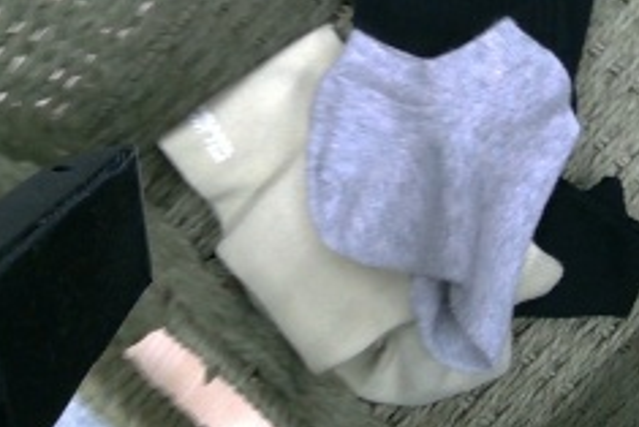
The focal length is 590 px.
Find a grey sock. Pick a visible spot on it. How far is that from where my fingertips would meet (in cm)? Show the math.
Where the fingertips would meet: pixel (447, 176), depth ≈ 11.2 cm
Grey sock: pixel (444, 131), depth ≈ 16.6 cm
Ahead = object depth − fingertip depth = 16.6 − 11.2 = 5.4 cm
Right of the fingertips ≈ 0.4 cm
Down from the fingertips ≈ -1.2 cm
Total distance = √(ahead² + right² + down²) = √(5.4² + 0.4² + (-1.2)²) = 5.5 cm
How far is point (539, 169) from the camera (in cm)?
17.0
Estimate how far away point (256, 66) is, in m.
0.229
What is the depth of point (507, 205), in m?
0.159
